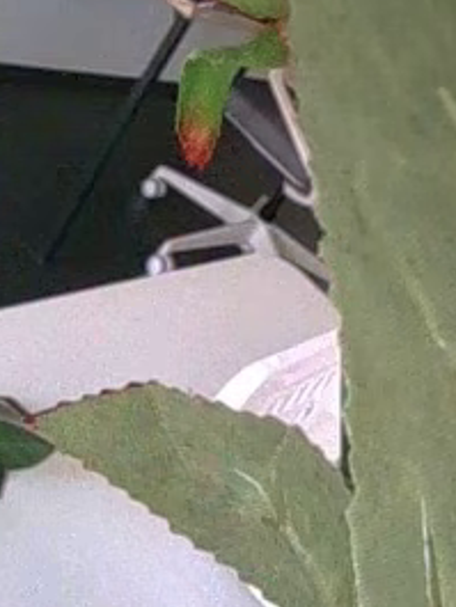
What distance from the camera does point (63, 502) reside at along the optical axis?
0.632 metres

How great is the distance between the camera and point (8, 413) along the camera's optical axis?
64.0cm

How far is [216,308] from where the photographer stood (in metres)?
0.930

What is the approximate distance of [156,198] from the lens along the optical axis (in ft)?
9.247

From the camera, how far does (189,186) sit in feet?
9.320

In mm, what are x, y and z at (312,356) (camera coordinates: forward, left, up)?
(719, -68, -41)

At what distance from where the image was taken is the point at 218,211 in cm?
281.1

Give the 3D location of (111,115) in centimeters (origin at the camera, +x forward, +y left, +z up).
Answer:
(306.3, 38.8, 63.6)

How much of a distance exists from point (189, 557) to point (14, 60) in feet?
7.902

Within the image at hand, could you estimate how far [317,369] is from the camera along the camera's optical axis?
29.56 inches

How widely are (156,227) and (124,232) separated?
0.153 meters

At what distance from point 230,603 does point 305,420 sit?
0.698 ft

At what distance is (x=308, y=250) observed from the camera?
2.867m

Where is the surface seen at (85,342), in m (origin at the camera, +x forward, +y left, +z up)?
(0.777, 0.116, -0.031)

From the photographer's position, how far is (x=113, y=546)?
2.049 feet
